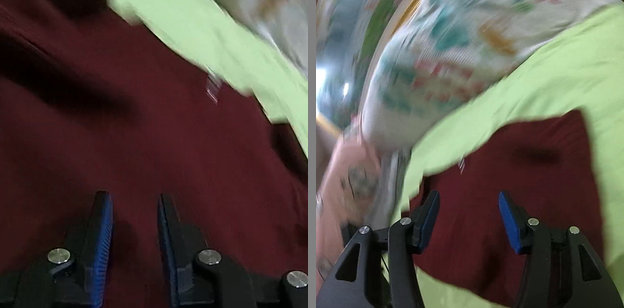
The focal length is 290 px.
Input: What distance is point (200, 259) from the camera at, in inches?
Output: Around 3.1 inches.
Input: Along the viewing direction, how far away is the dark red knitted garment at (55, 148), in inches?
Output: Around 5.7 inches.
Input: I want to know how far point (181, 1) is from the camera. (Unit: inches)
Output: Around 14.7 inches.
